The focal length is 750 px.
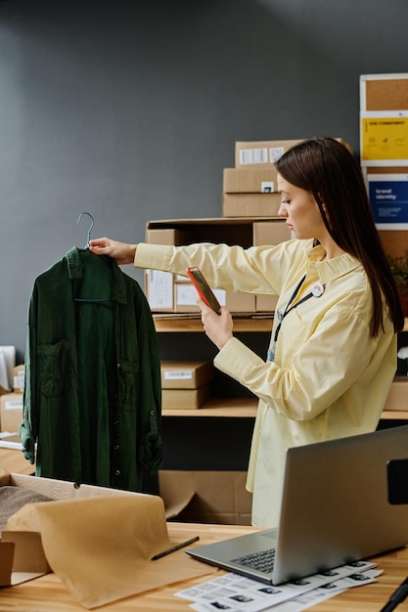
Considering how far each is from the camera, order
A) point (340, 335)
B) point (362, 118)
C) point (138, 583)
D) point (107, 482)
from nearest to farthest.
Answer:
point (138, 583), point (340, 335), point (107, 482), point (362, 118)

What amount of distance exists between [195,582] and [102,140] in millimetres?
2942

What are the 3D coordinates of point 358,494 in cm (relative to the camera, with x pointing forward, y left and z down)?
(145, -30, 37)

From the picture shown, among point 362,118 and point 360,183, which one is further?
point 362,118

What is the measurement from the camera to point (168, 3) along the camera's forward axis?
12.7ft

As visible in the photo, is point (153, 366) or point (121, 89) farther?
point (121, 89)

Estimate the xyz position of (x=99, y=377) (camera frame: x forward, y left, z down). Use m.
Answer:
(2.52, 0.35, 0.24)

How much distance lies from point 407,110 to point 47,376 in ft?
7.56

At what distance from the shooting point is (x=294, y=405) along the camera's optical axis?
2.04 metres

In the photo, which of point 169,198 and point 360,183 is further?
point 169,198

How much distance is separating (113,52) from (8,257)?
123cm

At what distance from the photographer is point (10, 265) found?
160 inches

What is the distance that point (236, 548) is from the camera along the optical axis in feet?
5.16

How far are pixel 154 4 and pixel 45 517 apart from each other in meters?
3.16

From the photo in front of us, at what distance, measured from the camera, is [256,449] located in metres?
2.33

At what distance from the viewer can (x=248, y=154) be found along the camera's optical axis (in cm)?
358

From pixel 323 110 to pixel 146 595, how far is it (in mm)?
2930

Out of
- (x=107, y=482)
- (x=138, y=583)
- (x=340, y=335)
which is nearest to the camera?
(x=138, y=583)

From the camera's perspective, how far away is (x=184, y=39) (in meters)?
3.86

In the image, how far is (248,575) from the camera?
1.43 metres

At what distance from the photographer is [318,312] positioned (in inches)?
82.5

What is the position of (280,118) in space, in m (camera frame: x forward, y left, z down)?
(3.80, -0.39, -0.95)

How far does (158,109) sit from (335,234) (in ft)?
6.76
